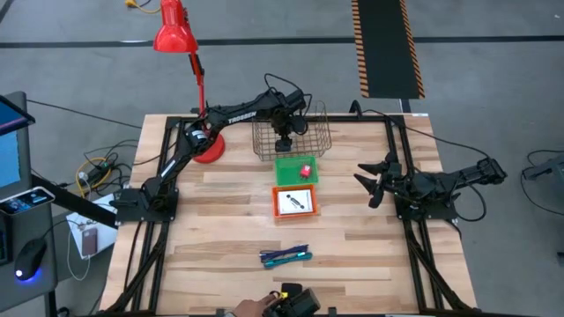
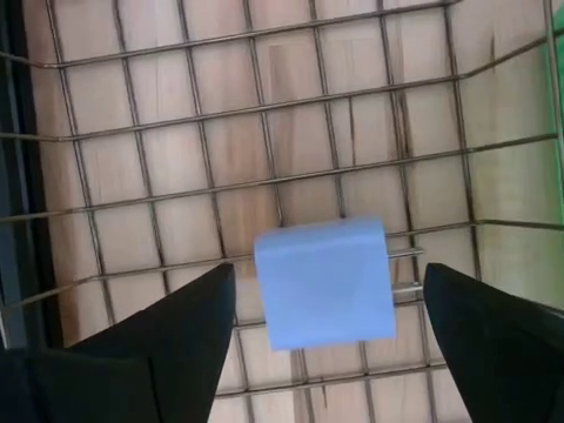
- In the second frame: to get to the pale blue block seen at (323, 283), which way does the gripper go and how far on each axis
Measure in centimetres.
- Left by 0.2 centimetres, down by 1.0 centimetres, forward by 1.6 centimetres
